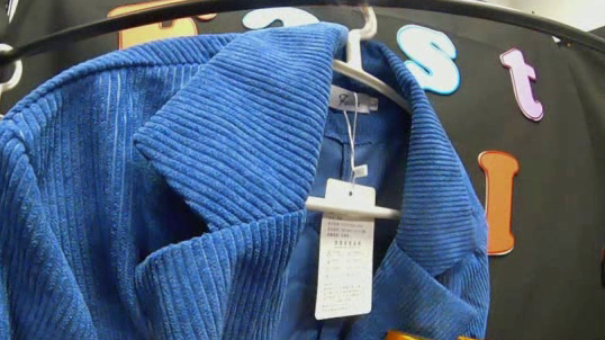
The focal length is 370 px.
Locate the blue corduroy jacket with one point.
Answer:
[153,243]

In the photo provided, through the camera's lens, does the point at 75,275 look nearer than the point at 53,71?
Yes

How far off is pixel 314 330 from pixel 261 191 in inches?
5.18

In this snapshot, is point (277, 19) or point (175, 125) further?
point (277, 19)

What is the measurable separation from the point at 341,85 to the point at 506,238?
0.870 m

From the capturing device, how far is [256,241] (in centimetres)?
11.2

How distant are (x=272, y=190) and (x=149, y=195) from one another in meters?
0.044

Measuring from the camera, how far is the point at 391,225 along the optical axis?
0.775 feet

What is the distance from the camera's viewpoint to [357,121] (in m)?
0.239

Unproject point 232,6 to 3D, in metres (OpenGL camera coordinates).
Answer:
(-0.044, 0.149, -0.256)

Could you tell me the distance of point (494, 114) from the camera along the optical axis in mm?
924

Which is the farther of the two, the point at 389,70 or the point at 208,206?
the point at 389,70

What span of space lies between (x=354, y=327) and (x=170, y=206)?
0.521ft

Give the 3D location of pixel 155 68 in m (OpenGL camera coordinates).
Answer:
(-0.055, 0.048, -0.129)

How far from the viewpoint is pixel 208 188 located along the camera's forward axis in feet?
0.357

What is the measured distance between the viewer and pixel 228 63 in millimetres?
138

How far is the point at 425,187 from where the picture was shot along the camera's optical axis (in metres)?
0.216

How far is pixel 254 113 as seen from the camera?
13.1 centimetres

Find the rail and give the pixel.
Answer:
(493, 14)
